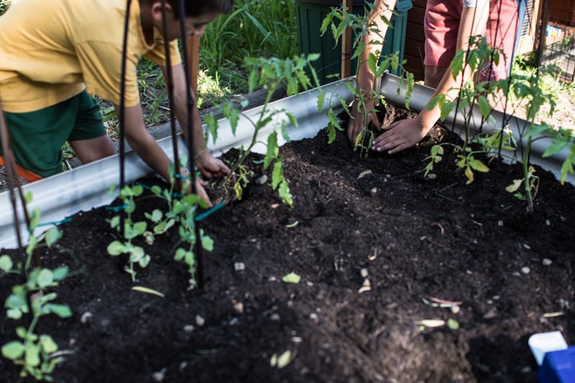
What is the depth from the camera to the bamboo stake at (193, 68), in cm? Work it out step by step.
Edge pixels: (197, 35), (194, 94)
True size across the view ~ 27.7 cm
Apparent size = sqrt((197 - 194)**2 + (94 - 35)**2) = 59 px
Focal length ~ 550 px
Distance from the camera = focal length * true size / apparent size = 550 * 27.7 / 59 = 258.2 cm
